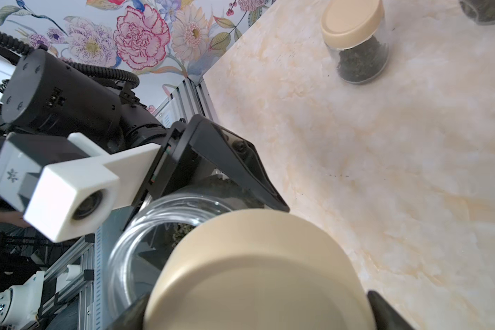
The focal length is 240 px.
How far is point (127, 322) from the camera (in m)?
0.077
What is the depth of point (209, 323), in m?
0.078
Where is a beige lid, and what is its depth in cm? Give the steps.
Location: (259, 321)
Endpoints: (148, 302), (367, 302)
Apparent size = 367 - 148 = 219 px
Actual size ≈ 7.2 cm
Depth = focal length * actual size / apparent size = 240 * 7.2 / 219 = 7.9 cm
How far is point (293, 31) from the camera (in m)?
0.533
